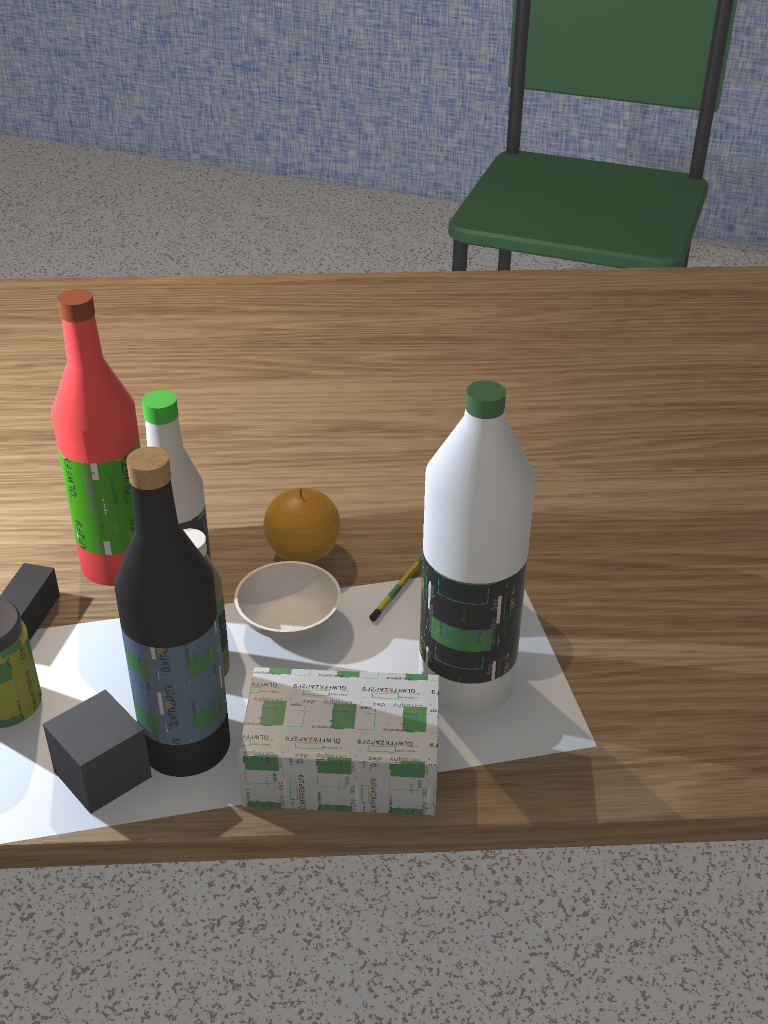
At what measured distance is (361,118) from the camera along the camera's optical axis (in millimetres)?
3429

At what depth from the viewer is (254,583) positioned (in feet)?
3.907

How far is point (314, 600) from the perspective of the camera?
1.195 meters

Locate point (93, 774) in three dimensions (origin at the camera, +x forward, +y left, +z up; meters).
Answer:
(0.978, 0.232, -0.210)

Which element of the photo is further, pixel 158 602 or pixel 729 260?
pixel 729 260

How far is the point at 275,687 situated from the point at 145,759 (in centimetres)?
12.2

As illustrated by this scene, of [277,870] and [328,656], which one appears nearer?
[328,656]

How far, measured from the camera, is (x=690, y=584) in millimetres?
1229

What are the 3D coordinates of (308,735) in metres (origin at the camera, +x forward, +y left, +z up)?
(0.984, 0.061, -0.180)

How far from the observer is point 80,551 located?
1212 mm

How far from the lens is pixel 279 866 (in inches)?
67.10

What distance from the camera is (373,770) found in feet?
3.179

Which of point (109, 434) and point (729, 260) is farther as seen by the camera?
point (729, 260)

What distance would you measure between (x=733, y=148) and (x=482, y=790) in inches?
100.39

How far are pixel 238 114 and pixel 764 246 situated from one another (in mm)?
1530

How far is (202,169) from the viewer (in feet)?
11.979

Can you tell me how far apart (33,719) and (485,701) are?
399mm
